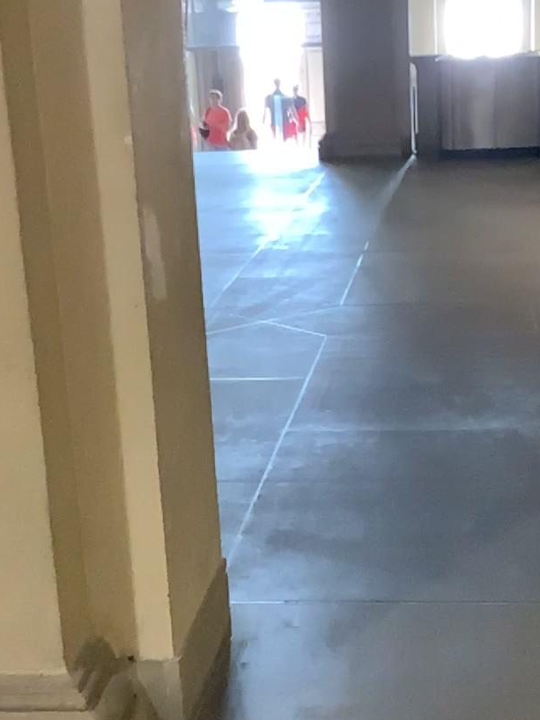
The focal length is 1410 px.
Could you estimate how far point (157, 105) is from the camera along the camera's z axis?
298 cm

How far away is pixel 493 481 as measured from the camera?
4.56m

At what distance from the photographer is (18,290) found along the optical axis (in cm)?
267

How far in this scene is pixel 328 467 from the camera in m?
4.73

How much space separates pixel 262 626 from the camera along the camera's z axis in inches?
141

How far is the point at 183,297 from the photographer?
121 inches

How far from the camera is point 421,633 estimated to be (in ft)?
11.5

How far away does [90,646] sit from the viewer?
9.36 feet
